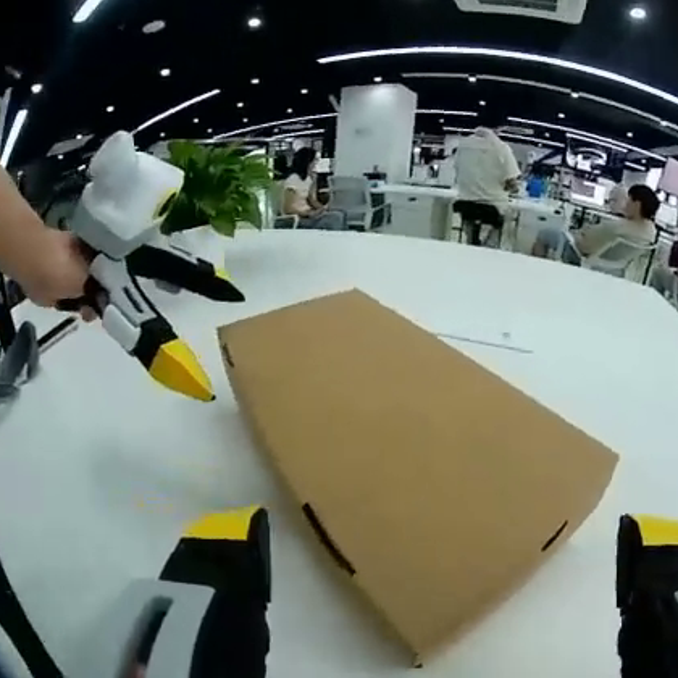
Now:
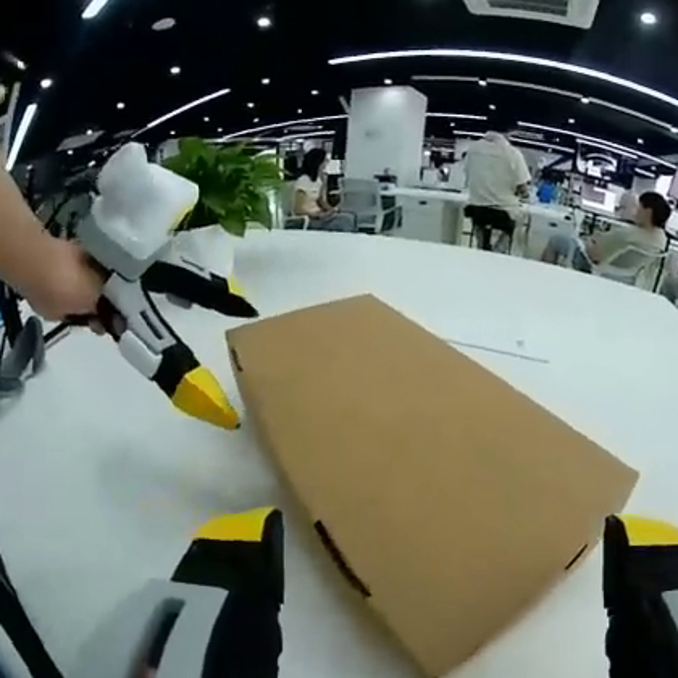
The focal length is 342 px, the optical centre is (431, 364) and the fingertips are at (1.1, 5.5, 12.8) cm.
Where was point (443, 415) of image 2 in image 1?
[428, 403]
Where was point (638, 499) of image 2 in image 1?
[625, 488]
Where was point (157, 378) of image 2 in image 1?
[137, 352]
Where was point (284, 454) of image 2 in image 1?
[274, 445]
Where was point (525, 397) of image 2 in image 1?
[513, 388]
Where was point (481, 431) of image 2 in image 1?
[465, 417]
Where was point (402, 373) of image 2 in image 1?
[389, 363]
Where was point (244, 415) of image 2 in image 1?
[234, 407]
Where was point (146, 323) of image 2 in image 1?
[127, 298]
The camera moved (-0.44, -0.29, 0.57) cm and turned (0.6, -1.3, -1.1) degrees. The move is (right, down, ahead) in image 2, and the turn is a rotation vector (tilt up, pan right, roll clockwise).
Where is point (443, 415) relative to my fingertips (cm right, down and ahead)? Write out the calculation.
Same point in image 1: (428, 403)
Lens distortion: small
With the camera's turn undone = (428, 403) rotated by (-0.6, 1.3, 1.1) degrees = (435, 407)
Shift in x = 435 - 443 = -8 px, too small to triangulate
Depth by eye ≈ 19.5 cm
Right of the camera = (x - centre x) × depth / focal length = (443 - 431) × 19.5 / 342 = 0.7 cm
Down from the camera = (y - centre y) × depth / focal length = (415 - 364) × 19.5 / 342 = 2.9 cm
Offset = (right, down, depth) - fingertips = (0.7, 2.9, 19.5) - (1.1, 5.5, 12.8) = (-0.4, -2.6, 6.7) cm
If I closed now, would that point be between the fingertips? no
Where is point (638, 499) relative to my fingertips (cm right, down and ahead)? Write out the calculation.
Same point in image 1: (625, 488)
Lens distortion: too large to triangulate
Depth by eye ≈ 25.3 cm
Right of the camera ≈ 18.9 cm
Down from the camera ≈ 12.3 cm
Offset = (right, down, depth) - fingertips = (18.9, 12.3, 25.3) - (1.1, 5.5, 12.8) = (17.8, 6.8, 12.5) cm
If I closed now, would that point be between the fingertips? no
